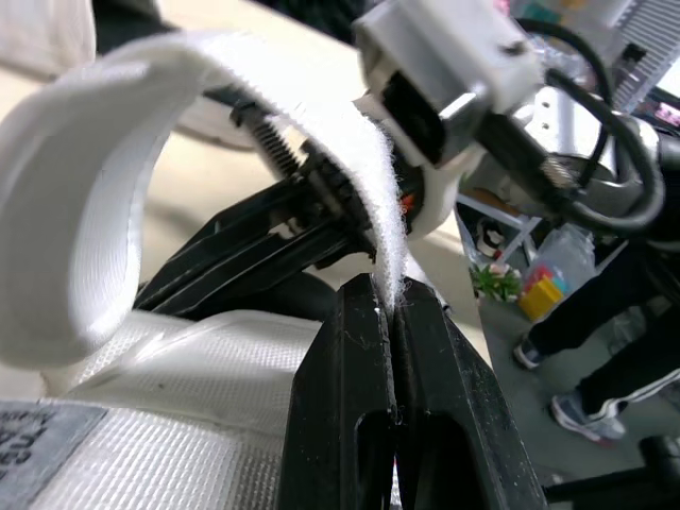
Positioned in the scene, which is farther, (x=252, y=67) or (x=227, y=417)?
(x=227, y=417)

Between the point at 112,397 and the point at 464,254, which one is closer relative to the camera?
the point at 112,397

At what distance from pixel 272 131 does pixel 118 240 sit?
0.309ft

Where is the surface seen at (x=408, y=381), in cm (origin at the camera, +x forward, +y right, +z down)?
(6.3, 1.0, 1.9)

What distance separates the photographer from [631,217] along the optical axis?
0.389 ft

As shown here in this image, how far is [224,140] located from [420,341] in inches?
9.23

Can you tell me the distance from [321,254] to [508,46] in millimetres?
81

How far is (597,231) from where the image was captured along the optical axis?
0.115m

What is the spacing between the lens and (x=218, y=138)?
0.872ft

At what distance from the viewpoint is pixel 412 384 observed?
62 mm

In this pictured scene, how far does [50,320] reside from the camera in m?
0.072

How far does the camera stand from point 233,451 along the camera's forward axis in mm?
78

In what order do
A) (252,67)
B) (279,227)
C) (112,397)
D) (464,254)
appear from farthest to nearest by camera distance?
(464,254)
(279,227)
(112,397)
(252,67)

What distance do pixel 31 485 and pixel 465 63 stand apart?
0.388 ft

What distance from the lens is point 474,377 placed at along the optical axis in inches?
2.55

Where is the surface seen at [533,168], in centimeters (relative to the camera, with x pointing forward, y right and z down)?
(11.0, 5.1, -2.3)

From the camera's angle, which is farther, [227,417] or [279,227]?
[279,227]

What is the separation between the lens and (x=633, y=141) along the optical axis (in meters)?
0.139

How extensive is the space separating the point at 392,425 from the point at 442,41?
0.091 m

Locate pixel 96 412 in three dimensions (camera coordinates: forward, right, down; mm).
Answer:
(71, -42, 27)

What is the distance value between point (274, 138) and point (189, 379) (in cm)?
9.8

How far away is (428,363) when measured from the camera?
0.211 feet

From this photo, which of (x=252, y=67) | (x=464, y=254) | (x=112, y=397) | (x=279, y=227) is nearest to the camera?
(x=252, y=67)
